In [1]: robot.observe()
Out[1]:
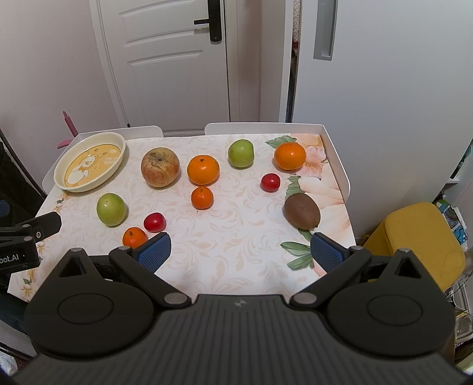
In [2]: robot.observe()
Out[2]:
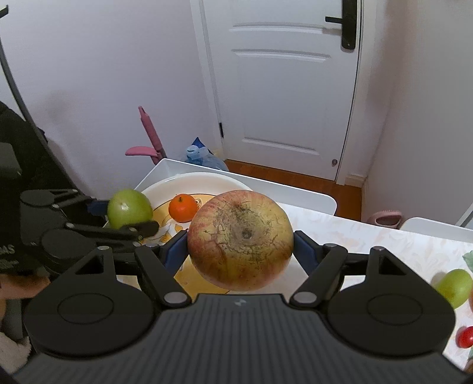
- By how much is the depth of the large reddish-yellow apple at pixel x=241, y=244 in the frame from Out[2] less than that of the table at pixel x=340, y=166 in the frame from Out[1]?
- 0.273 m
